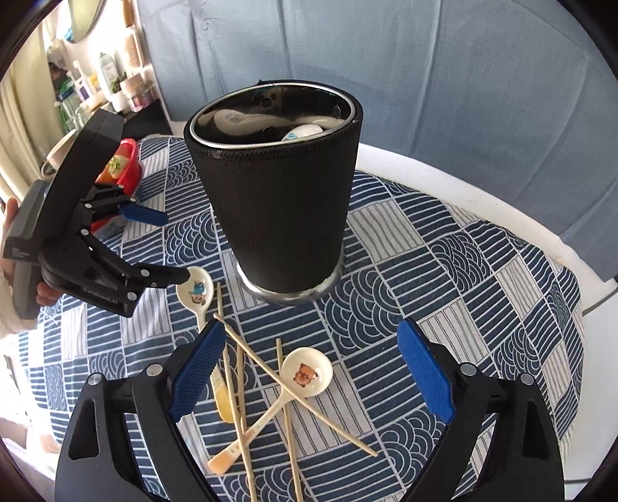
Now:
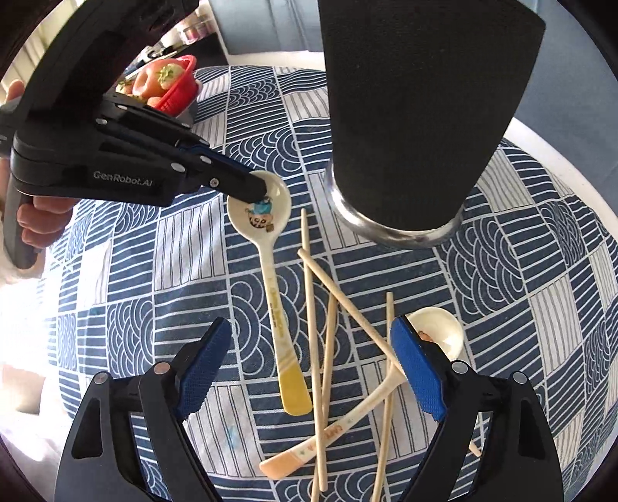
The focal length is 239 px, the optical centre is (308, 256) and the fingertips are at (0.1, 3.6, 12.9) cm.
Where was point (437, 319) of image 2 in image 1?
[309, 356]
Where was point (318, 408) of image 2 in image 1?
[237, 420]
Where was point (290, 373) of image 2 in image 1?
[221, 395]
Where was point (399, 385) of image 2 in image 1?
[290, 402]
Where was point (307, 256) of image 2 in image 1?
[221, 317]
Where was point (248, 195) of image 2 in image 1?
[176, 281]
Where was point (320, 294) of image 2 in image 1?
[231, 342]
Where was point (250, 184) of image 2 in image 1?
[176, 274]
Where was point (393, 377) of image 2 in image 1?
[284, 396]
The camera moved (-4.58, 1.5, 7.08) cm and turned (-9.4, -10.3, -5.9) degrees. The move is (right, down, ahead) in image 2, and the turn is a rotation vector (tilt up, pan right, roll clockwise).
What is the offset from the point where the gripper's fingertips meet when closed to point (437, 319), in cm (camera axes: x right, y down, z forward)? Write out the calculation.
Match in image 1: (309, 356)
Lens distortion: too large to triangulate
Estimated depth: about 12.0 cm
Right of the camera: about 7.5 cm
Down from the camera: about 3.6 cm
Offset = (right, down, depth) - fingertips = (7.5, 3.6, 12.0) - (0.1, 3.6, 12.9) = (7.4, 0.0, -0.9) cm
Is that point where the fingertips would close? no
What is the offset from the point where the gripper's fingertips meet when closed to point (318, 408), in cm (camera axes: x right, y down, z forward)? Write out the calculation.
Match in image 1: (237, 420)
Lens distortion: too large to triangulate
Estimated depth: about 11.6 cm
Right of the camera: about 0.6 cm
Down from the camera: about 8.6 cm
Offset = (right, down, depth) - fingertips = (0.6, 8.6, 11.6) - (0.1, 3.6, 12.9) = (0.5, 5.0, -1.3) cm
Is that point where the fingertips would close? no
